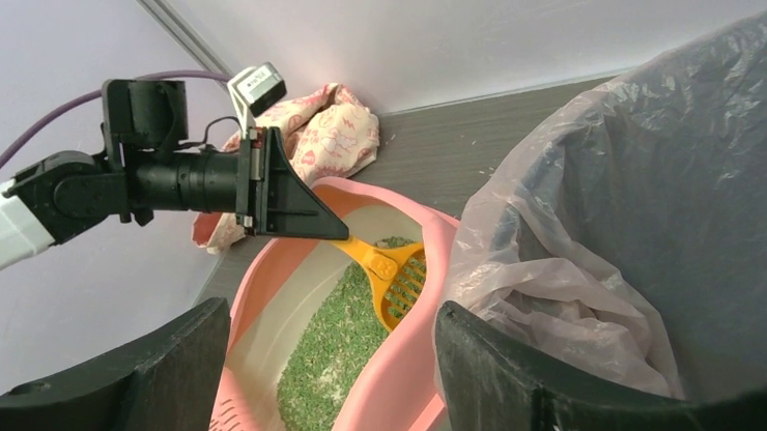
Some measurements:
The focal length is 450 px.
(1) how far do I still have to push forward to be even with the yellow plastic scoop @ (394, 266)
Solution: About 17.9 cm
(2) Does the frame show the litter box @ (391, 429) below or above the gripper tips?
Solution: Below
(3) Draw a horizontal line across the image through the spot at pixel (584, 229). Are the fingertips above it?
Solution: No
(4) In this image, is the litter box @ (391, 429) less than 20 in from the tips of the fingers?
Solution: Yes
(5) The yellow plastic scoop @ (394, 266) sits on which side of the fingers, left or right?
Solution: Right
